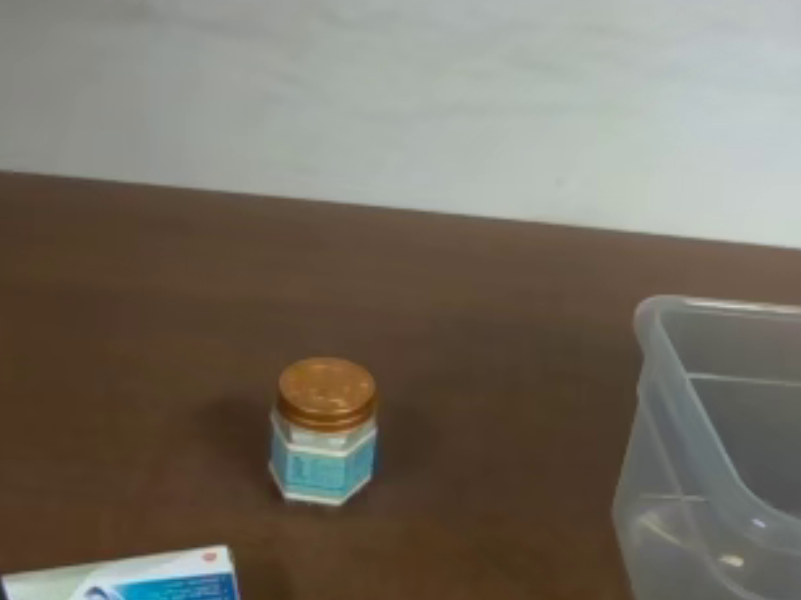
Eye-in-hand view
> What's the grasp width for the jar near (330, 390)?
3.9 cm
